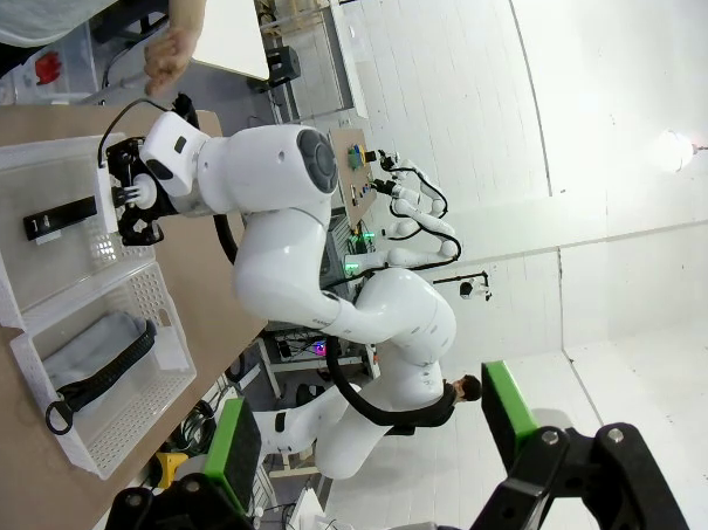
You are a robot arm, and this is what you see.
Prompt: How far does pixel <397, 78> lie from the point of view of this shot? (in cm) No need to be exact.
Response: 333

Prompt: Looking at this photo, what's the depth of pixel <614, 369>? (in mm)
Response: 3165

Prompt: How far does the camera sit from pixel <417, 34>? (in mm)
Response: 3175

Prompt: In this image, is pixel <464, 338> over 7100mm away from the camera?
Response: no

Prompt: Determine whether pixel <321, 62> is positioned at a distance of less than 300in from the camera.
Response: yes

